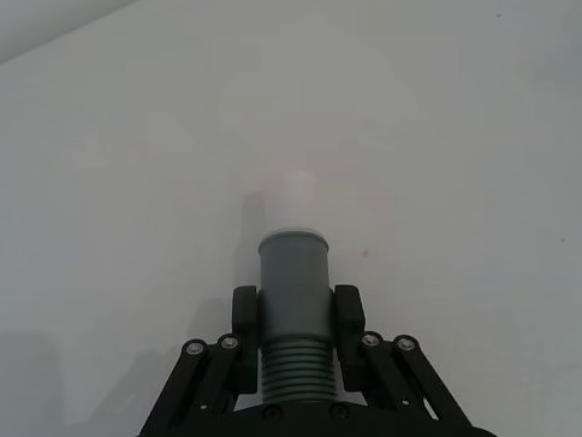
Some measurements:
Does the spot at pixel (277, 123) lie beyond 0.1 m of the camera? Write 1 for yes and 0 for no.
1
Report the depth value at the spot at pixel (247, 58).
roughly 26.3 cm
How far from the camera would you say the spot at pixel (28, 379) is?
roughly 17.5 cm
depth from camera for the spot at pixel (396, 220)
roughly 19.9 cm
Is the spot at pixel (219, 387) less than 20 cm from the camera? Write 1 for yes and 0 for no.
1
